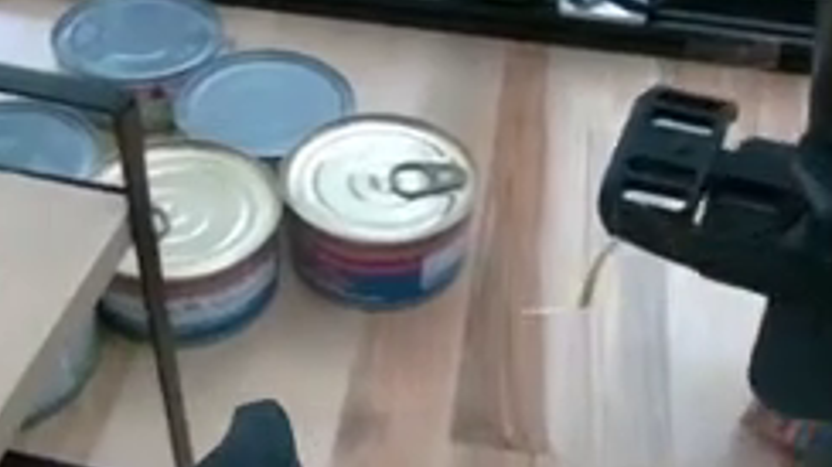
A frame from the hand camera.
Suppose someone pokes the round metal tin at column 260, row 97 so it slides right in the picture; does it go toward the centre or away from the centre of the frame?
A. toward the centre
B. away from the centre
A
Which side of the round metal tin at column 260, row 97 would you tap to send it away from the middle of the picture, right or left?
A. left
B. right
B
